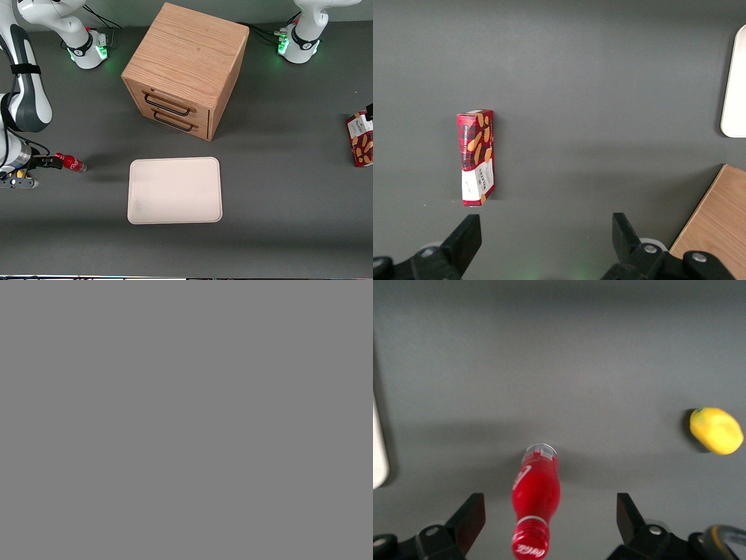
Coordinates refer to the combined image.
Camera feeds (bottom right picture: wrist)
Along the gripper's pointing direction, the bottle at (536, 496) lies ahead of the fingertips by four centimetres.
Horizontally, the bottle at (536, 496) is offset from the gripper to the left.
